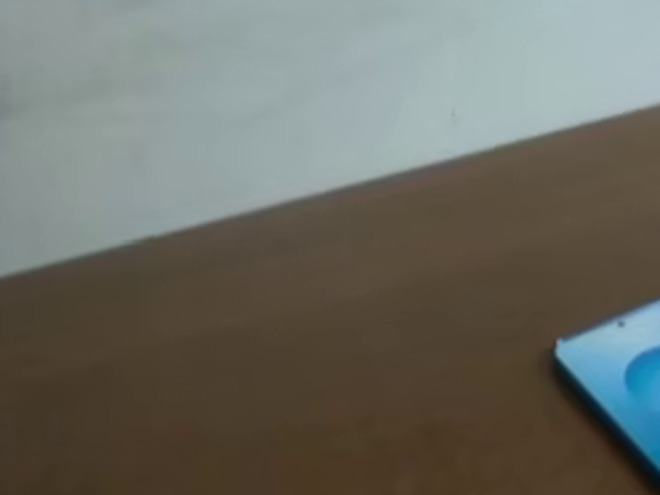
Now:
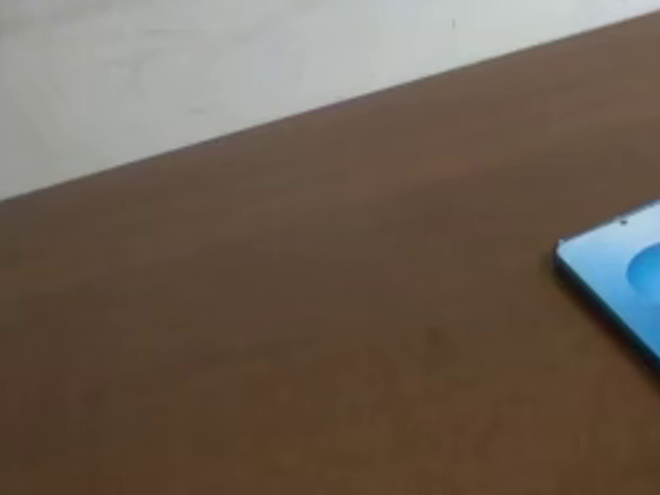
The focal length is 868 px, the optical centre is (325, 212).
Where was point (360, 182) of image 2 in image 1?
[359, 271]
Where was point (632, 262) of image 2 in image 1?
[629, 366]
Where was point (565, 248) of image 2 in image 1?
[563, 349]
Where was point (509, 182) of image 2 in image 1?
[507, 277]
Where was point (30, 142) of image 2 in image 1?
[31, 220]
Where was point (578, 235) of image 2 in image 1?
[576, 336]
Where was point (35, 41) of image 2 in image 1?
[41, 122]
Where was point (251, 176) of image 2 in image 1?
[250, 261]
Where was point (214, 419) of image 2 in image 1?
out of view
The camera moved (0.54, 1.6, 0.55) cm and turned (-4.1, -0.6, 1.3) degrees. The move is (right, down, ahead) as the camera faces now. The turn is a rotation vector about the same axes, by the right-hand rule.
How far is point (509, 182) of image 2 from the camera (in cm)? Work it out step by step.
In image 1: (507, 277)
Lens distortion: small
With the camera's turn undone = (507, 277) rotated by (4.1, 0.6, -1.3) degrees = (517, 211)
Parallax in y = 211 - 182 = 29 px
Pixels from centre = 211 - 212 = -1 px
Depth = (focal length × move down - pixels from centre × move ahead) / parallax = (868 × 1.6 - (-1) × 0.55) / 29 = (1388.8 - (-0.55)) / 29 = 1389.35 / 29 = 47.9 cm
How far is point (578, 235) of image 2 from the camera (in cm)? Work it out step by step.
In image 1: (576, 336)
Lens distortion: small
With the camera's turn undone = (576, 336) rotated by (4.1, 0.6, -1.3) degrees = (586, 268)
Parallax in y = 268 - 235 = 33 px
Pixels from centre = 268 - 212 = 56 px
Depth = (focal length × move down - pixels from centre × move ahead) / parallax = (868 × 1.6 - 56 × 0.55) / 33 = (1388.8 - 30.8) / 33 = 1358 / 33 = 41.2 cm
